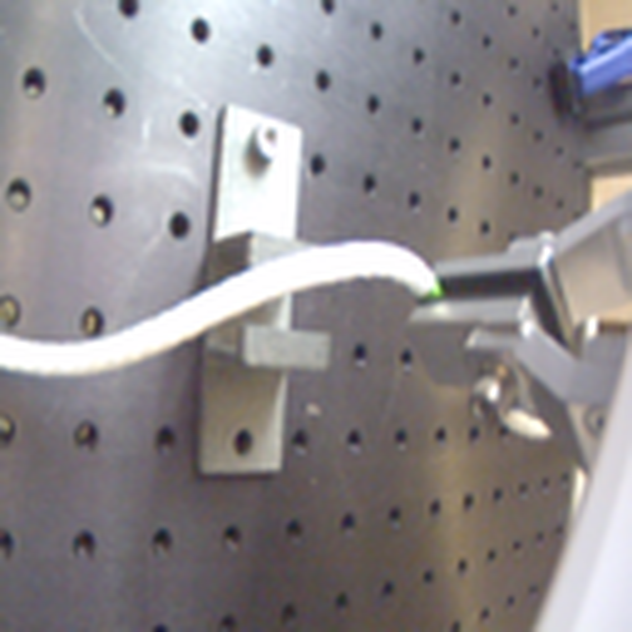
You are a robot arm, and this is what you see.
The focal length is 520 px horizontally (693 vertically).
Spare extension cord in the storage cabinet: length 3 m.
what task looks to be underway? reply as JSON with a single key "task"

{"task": "routing a white cable into a clip on a perforated board"}

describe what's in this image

A gripper at the right holds the end of a thick white cable that runs in front of a metal bracket on a dark perforated metal panel.

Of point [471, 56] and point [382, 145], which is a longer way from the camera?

Point [471, 56]

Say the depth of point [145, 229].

About 0.146 m

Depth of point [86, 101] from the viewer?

About 0.134 m

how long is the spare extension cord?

The spare extension cord is 3 m long.

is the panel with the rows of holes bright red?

No, it's dark grey metal.

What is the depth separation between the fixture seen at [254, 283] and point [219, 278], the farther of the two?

About 0.050 m

